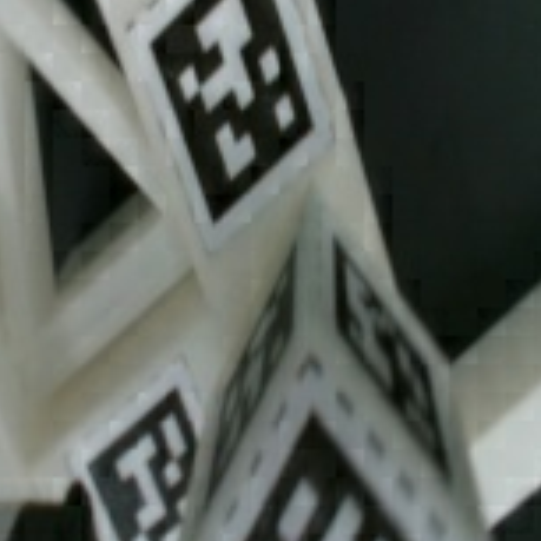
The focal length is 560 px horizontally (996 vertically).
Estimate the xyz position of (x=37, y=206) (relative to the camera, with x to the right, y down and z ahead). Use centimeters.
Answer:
(-4.7, -0.7, 11.5)

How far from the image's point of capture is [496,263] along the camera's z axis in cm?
20.5

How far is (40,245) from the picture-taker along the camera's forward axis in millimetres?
116

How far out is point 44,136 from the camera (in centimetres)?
19.5

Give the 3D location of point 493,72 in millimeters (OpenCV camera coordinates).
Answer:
(77, -38, 189)

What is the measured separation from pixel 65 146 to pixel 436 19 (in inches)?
5.10

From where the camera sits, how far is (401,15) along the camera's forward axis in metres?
0.18

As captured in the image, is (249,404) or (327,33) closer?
(249,404)

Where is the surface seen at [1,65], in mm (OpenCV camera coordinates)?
(-50, -21, 105)

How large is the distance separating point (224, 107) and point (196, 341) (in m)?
0.03

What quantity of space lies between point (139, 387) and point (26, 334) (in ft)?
0.08

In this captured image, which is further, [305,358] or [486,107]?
[486,107]

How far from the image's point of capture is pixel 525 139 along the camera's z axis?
0.19m

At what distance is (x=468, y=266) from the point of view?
205 mm

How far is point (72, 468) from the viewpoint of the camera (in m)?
0.11

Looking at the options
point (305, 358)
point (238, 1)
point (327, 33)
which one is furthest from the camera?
point (327, 33)

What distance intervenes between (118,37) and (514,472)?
159mm

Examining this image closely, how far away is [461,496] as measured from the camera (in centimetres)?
7.4

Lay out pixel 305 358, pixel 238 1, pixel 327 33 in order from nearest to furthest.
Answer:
pixel 305 358 < pixel 238 1 < pixel 327 33

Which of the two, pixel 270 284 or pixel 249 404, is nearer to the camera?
pixel 249 404

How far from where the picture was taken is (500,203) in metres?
0.20

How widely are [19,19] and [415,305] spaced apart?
150 mm

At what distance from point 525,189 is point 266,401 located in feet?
0.52
